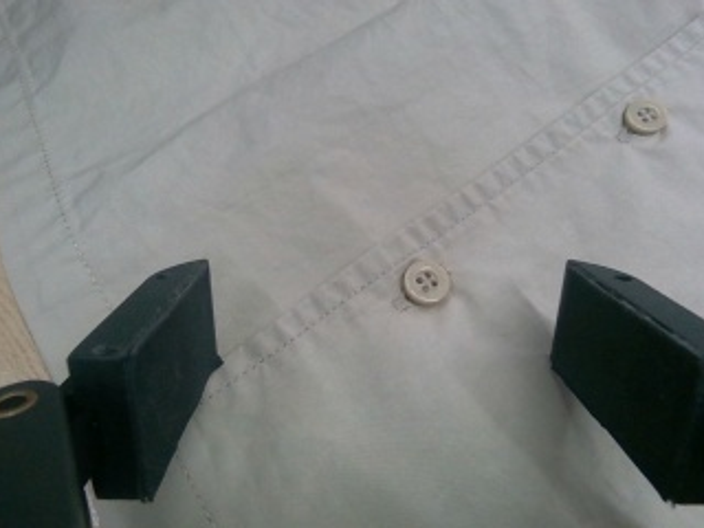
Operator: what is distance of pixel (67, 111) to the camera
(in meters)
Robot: 0.194m
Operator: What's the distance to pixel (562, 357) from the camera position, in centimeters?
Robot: 10.8cm
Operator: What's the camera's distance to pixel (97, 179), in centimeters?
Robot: 17.6cm
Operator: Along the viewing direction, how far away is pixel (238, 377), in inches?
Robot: 5.0in
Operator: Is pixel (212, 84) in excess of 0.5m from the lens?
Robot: No
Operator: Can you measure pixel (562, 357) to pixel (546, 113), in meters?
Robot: 0.105m
